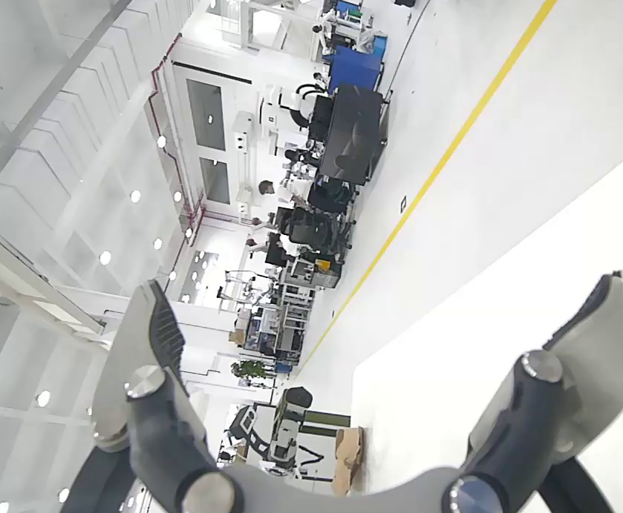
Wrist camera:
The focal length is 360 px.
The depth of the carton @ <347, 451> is 2.4 ft.
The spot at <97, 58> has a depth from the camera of 15.2 ft.
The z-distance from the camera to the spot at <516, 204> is 4.5 ft.
